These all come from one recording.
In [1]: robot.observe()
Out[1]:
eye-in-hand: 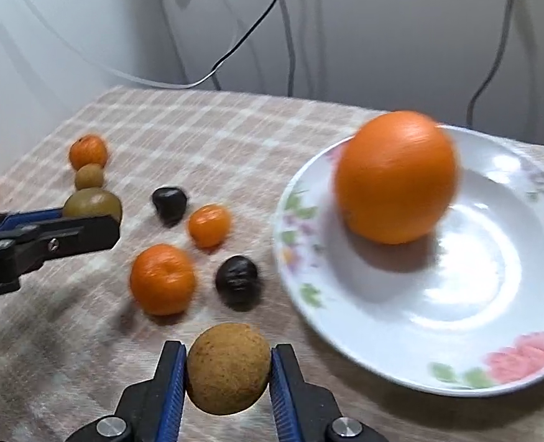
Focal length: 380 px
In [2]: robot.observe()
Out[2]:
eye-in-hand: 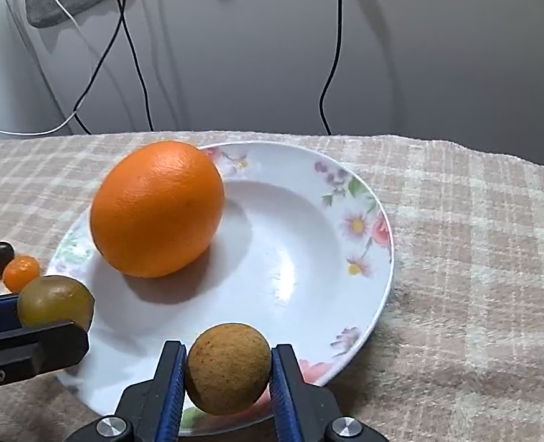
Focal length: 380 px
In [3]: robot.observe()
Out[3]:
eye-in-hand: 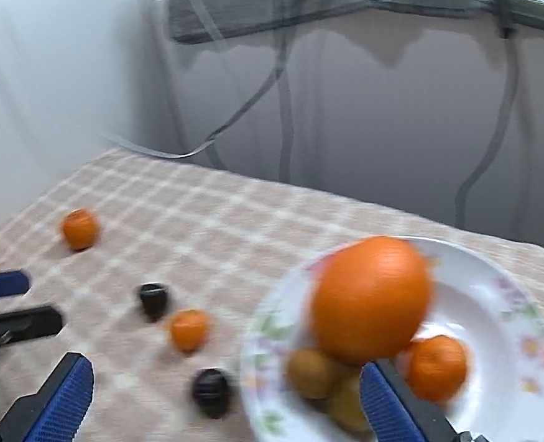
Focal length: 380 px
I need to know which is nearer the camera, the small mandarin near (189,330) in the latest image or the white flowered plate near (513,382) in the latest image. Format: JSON {"estimate": "white flowered plate"}
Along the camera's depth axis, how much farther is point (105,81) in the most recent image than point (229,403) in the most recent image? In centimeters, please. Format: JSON {"estimate_cm": 29.8}
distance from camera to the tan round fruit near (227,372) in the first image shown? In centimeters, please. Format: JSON {"estimate_cm": 10.3}
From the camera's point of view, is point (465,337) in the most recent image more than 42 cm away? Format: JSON {"estimate": false}
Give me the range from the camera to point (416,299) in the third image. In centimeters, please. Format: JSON {"estimate_cm": 17.7}
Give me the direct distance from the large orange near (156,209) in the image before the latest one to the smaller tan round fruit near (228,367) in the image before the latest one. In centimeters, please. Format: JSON {"estimate_cm": 9.0}
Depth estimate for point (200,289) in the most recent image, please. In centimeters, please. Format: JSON {"estimate_cm": 27.8}
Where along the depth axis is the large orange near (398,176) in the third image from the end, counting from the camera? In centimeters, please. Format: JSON {"estimate_cm": 17.0}
